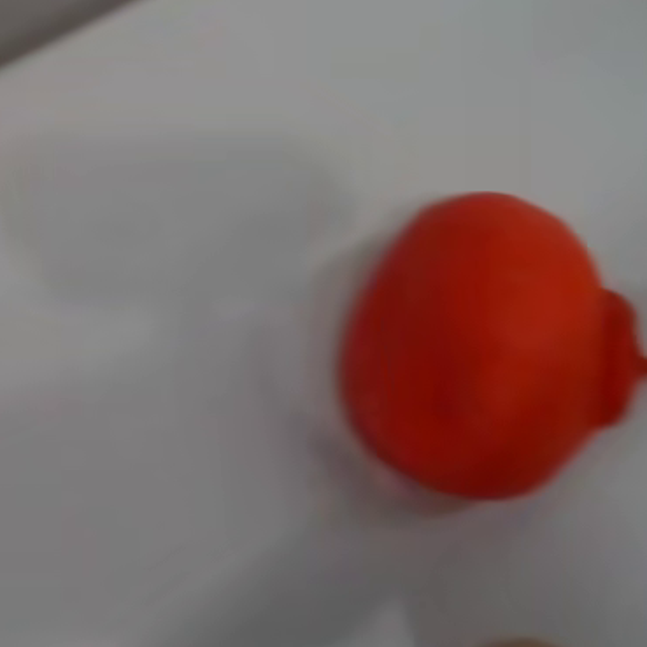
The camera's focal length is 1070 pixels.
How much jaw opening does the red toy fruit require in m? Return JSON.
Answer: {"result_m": 0.081}
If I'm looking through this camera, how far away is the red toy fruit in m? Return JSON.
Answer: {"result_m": 0.266}
